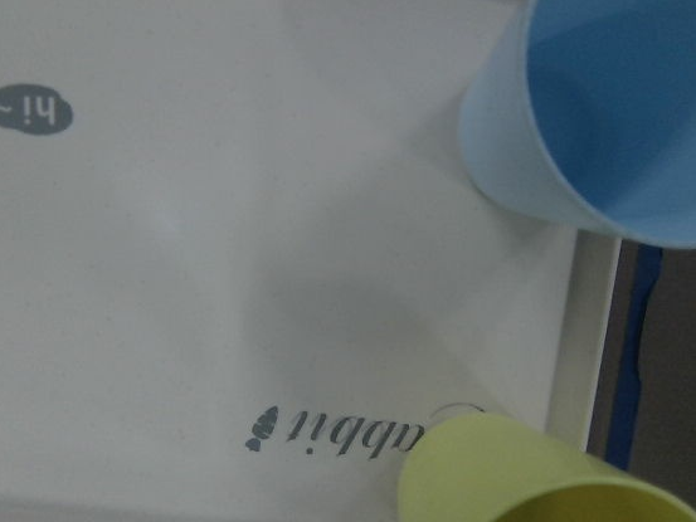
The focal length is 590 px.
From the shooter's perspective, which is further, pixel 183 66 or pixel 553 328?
pixel 553 328

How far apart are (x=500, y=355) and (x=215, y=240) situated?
0.122 meters

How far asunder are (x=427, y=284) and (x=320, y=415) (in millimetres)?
67

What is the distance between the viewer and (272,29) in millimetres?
219

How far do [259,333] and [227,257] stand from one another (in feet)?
0.106

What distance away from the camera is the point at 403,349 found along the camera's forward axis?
23.4cm

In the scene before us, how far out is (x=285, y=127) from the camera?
8.70 inches

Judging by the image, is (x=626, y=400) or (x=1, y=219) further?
(x=626, y=400)

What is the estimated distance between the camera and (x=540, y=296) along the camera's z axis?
0.240 metres

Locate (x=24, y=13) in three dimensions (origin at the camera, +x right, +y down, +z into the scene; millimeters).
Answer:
(-115, -89, 210)

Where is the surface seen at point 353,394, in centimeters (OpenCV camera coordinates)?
(0.2, 5.3, 23.4)

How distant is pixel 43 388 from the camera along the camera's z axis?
22.6 cm

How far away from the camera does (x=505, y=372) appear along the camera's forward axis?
23.8 centimetres

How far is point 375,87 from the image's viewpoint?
223 mm

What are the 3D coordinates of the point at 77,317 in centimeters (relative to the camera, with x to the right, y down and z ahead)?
(-10.2, 2.1, 22.3)

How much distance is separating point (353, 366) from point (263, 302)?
1.72 inches

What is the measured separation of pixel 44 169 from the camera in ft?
0.711

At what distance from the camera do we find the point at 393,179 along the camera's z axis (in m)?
0.227

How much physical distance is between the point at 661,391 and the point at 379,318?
12.4cm

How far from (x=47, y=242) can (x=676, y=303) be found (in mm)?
252

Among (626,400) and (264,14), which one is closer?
(264,14)
